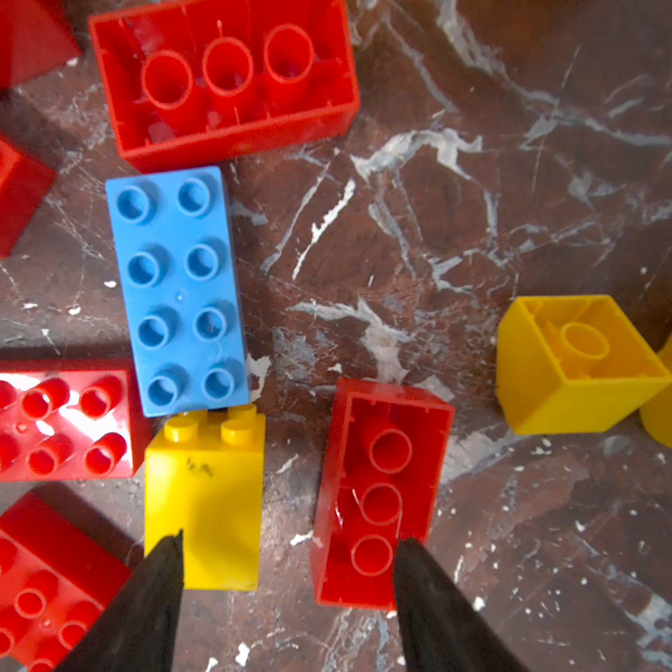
A person stands across from the camera looking straight at it. To that person, is the small yellow lego at (205, 453) on the left or right side of the yellow brick at (579, 369)?
=> Right
Suppose the yellow brick at (579, 369) and the small yellow lego at (205, 453) trade spots. Would the yellow brick at (579, 369) then be the one farther left in the image?
=> Yes
